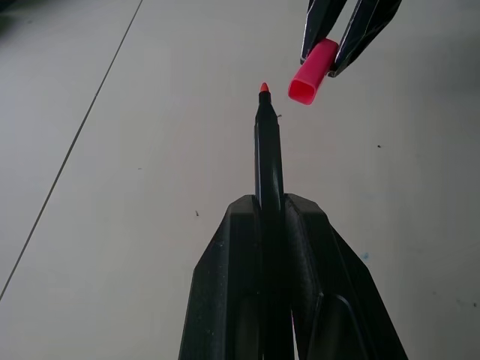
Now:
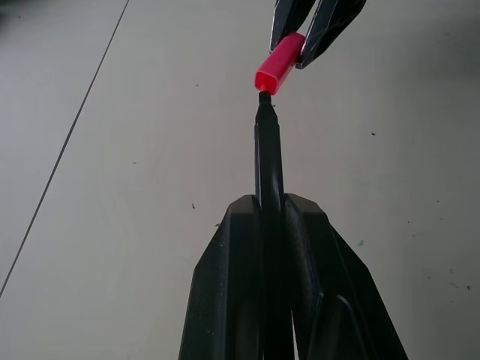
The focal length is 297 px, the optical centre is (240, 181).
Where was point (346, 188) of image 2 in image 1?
[353, 200]
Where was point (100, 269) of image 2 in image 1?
[102, 275]
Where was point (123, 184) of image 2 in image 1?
[128, 189]
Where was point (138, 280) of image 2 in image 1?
[140, 287]
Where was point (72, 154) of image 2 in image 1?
[77, 157]
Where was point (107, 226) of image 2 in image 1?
[111, 231]
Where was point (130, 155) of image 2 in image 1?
[135, 160]
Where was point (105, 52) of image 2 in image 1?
[114, 57]
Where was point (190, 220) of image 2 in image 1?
[194, 228]
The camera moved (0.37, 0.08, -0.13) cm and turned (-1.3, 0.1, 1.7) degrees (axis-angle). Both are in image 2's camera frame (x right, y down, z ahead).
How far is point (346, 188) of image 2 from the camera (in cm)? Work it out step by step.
Same point in image 1: (353, 200)
Lens distortion: small
Corrected for the turn = (353, 200) rotated by (1.3, -0.1, -1.7) degrees = (353, 190)
Parallax in x = 353 − 346 = 7 px, too small to triangulate
Depth by eye ≈ 17.3 cm
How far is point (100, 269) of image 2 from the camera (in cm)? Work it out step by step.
Same point in image 1: (102, 275)
Lens distortion: small
Corrected for the turn = (102, 275) rotated by (1.3, -0.1, -1.7) degrees = (105, 272)
Parallax in x = 105 − 100 = 5 px, too small to triangulate
Depth by eye ≈ 16.4 cm
